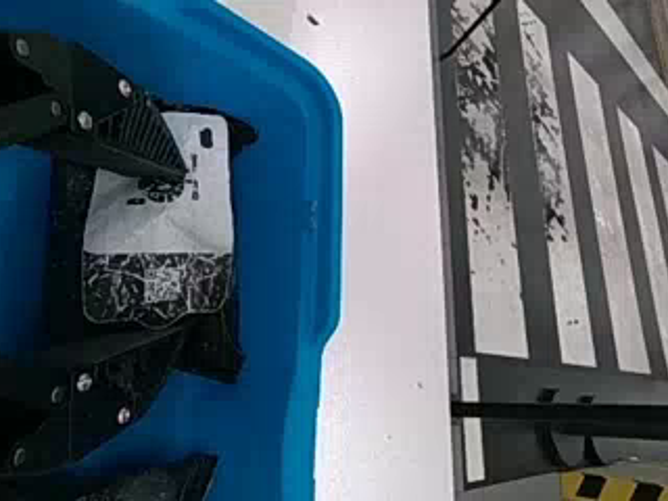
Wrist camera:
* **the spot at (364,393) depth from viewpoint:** 11 inches
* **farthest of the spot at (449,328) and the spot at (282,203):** the spot at (449,328)
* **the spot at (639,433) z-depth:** 79 inches
